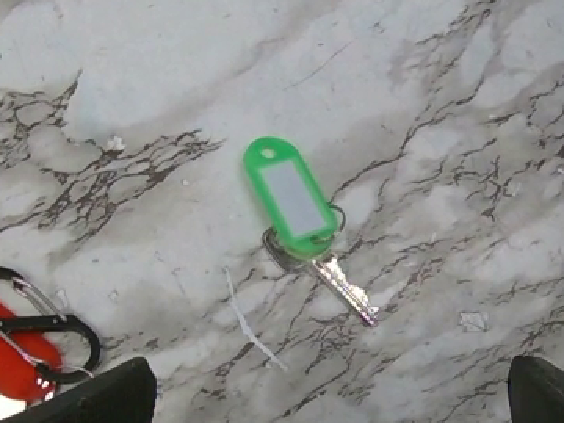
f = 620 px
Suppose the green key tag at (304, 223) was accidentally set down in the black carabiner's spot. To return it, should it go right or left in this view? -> Right
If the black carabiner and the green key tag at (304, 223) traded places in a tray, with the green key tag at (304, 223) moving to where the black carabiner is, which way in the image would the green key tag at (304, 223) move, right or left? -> Left
